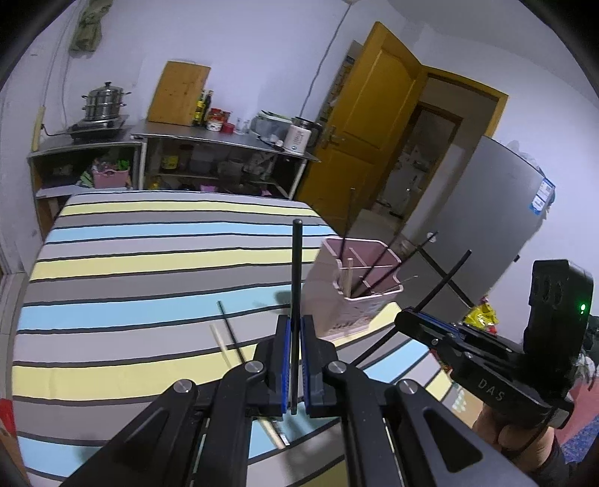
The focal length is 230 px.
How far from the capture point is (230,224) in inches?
20.73

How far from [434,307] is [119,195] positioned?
4.806 ft

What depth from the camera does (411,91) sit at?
1.41m

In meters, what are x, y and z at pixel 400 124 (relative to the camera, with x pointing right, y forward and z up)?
(0.931, 1.652, 1.226)

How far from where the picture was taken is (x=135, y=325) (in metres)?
0.26

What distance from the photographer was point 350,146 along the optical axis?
160.1cm

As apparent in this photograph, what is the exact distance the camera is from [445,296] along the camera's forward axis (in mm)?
1053

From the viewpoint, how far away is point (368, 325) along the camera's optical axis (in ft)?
1.38

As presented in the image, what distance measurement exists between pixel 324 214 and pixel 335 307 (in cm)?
176.6

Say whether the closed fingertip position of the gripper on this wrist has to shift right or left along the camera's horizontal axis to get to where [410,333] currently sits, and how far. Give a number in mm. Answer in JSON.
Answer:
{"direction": "right", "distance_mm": 89}

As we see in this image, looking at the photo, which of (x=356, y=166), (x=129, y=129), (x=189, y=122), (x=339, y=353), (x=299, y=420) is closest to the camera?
(x=299, y=420)

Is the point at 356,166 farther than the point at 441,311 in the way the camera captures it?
Yes

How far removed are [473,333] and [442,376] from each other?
0.35 metres

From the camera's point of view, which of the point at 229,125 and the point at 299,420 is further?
the point at 229,125

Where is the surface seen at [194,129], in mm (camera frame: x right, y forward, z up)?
(-635, 1158, 823)

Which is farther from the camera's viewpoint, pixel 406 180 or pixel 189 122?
pixel 406 180

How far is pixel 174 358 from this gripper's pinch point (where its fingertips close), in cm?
21.9

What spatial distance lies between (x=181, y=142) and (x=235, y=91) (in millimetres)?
516

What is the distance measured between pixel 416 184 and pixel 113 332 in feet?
14.39

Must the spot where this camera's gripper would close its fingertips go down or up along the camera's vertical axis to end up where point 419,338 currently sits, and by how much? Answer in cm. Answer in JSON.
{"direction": "down", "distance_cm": 2.3}

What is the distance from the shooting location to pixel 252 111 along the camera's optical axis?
1.41 metres

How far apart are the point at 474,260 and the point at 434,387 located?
87.3 cm

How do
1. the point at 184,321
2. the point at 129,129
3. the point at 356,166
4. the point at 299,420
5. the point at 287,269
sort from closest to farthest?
the point at 299,420
the point at 184,321
the point at 287,269
the point at 129,129
the point at 356,166

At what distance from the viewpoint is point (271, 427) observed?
22.8 centimetres

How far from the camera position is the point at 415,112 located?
8.496 ft

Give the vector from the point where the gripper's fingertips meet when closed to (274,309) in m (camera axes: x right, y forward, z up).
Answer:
(-0.037, 0.251, -0.047)

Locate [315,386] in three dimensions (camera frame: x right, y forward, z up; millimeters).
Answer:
(7, 72, -44)
